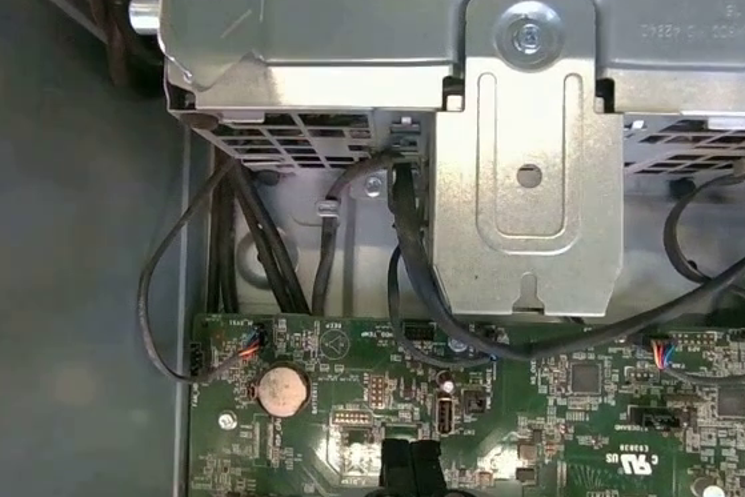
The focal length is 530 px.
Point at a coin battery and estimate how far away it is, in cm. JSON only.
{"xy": [283, 388], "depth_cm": 21.3}
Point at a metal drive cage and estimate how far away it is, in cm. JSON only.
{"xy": [521, 153], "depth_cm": 13.6}
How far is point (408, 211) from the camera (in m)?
0.15
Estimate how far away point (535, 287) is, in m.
0.14
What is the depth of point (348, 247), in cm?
23.4
